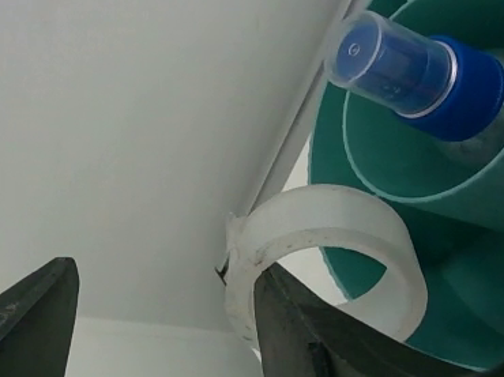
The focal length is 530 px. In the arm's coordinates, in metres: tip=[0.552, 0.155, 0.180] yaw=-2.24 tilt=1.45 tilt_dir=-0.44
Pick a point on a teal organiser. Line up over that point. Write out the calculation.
Teal organiser: at (501, 261)
Where the gripper would land: (437, 316)
Error right in the picture ≈ 0.018 m
Error up in the picture ≈ 0.019 m
Picture right, in the arm's axes = (cos(yaw), sin(yaw)) = (cos(-2.24), sin(-2.24)) = (-0.620, -0.784)
Picture up, in the arm's axes = (-sin(yaw), cos(yaw)) = (0.784, -0.620)
Move = error right · picture right + error up · picture up = 0.018 · (-0.620, -0.784) + 0.019 · (0.784, -0.620) = (0.004, -0.026) m
New position = tip + move = (0.552, 0.155) + (0.004, -0.026) = (0.556, 0.129) m
Length of the move = √(0.004² + (-0.026)²) = 0.026 m
Lined up already (within 0.02 m)? 0.026 ≥ 0.02, so no
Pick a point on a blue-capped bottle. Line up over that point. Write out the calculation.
Blue-capped bottle: at (462, 94)
Where the gripper would land: (437, 316)
Error right in the picture ≈ 0.072 m
Error up in the picture ≈ 0.029 m
Picture right, in the arm's axes = (cos(yaw), sin(yaw)) = (cos(-2.24), sin(-2.24)) = (-0.620, -0.784)
Picture up, in the arm's axes = (-sin(yaw), cos(yaw)) = (0.784, -0.620)
Move = error right · picture right + error up · picture up = 0.072 · (-0.620, -0.784) + 0.029 · (0.784, -0.620) = (-0.022, -0.074) m
New position = tip + move = (0.552, 0.155) + (-0.022, -0.074) = (0.530, 0.081) m
Length of the move = √((-0.022)² + (-0.074)²) = 0.077 m
Lined up already (within 0.02 m)? 0.077 ≥ 0.02, so no
